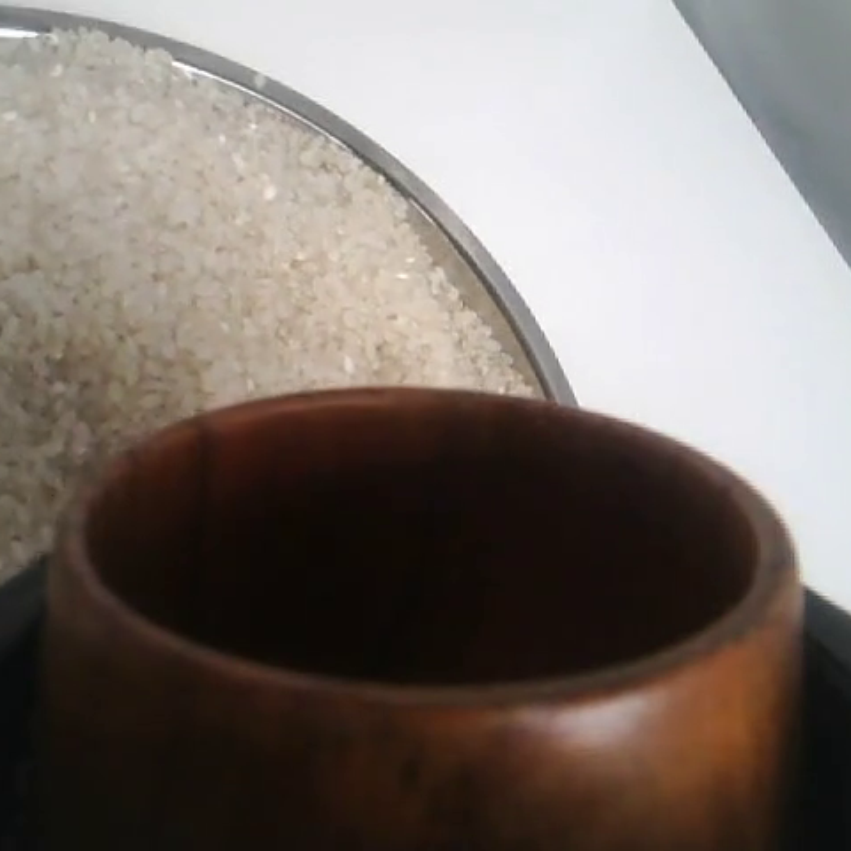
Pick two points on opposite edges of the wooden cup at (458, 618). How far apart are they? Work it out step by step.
Real size ≈ 7.0 cm
Edge pixels: (48, 618), (800, 618)
Apparent size = 800 - 48 = 752 px
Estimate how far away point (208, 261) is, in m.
0.207
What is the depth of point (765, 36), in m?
0.437
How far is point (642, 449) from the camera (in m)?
0.115
